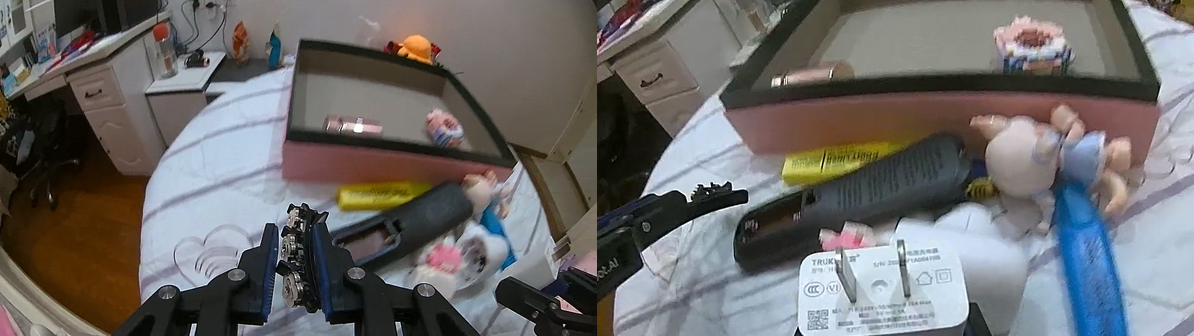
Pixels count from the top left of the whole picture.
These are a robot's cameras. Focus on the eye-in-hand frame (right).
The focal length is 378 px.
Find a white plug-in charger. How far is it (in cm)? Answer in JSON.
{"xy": [883, 311], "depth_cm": 8.5}
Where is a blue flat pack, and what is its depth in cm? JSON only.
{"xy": [1094, 289], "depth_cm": 14.9}
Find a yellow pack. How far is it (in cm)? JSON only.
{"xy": [837, 161], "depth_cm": 23.6}
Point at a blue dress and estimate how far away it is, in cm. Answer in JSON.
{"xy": [1058, 161], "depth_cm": 17.1}
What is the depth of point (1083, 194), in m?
0.175
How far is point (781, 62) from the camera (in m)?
0.300
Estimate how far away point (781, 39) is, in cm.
29.7
